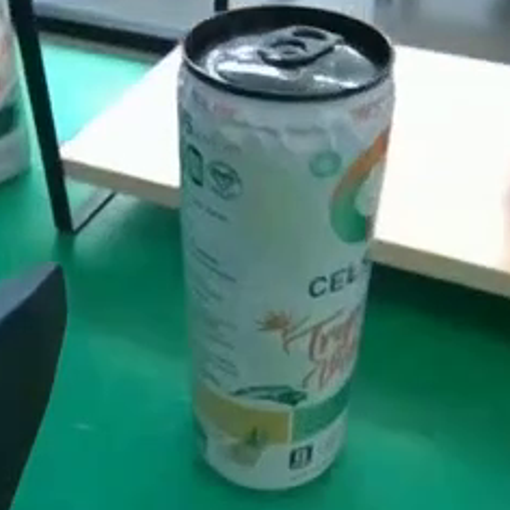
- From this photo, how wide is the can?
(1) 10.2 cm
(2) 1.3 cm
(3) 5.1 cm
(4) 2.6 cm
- 3
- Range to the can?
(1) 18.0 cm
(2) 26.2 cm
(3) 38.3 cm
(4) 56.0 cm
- 1
